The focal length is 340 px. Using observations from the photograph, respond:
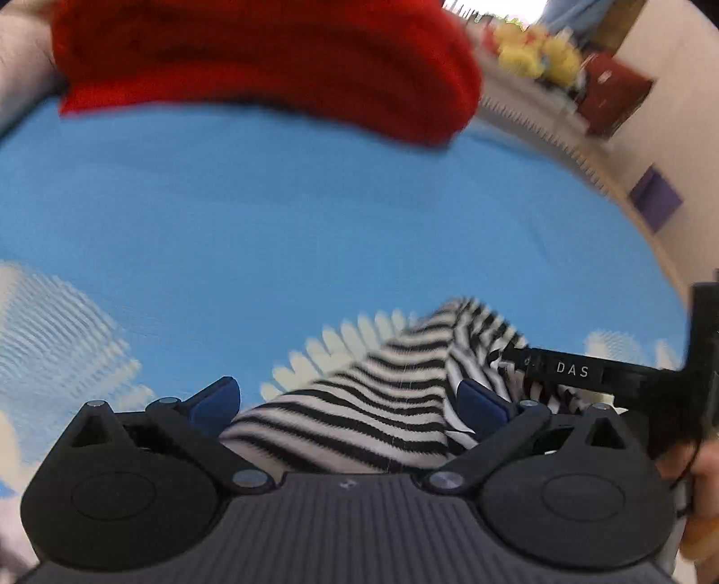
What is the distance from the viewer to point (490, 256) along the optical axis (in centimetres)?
33.3

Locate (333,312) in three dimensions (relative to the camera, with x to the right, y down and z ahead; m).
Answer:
(-0.012, 0.006, 0.228)

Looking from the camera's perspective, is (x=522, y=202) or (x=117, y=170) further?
(x=522, y=202)

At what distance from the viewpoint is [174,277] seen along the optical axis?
0.20 m

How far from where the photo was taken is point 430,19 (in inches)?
10.46

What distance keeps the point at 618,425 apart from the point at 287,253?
0.23m

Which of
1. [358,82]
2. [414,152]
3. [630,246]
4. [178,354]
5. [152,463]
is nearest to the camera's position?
[152,463]

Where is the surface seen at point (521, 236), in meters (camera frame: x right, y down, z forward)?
(0.221, -0.087, 0.391)

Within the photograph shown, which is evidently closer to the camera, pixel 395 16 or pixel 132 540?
pixel 132 540

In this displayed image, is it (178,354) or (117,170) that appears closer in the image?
(178,354)

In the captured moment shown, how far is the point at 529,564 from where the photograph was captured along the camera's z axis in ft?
0.11

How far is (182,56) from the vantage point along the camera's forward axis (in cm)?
26.8

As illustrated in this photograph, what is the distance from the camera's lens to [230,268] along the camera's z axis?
22.0cm

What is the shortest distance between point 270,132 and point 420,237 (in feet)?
0.68

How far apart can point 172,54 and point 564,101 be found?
1222mm

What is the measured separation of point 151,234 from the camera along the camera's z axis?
0.693 ft

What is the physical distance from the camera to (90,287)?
17.3cm

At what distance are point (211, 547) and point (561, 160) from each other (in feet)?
3.50

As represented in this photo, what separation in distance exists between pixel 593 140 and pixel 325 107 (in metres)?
1.22

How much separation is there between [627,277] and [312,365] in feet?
2.11

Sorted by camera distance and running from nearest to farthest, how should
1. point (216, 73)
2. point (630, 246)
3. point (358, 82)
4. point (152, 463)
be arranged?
point (152, 463)
point (216, 73)
point (358, 82)
point (630, 246)

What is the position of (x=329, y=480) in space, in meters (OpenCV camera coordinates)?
(-0.004, 0.035, 0.060)

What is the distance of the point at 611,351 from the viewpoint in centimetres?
32.6
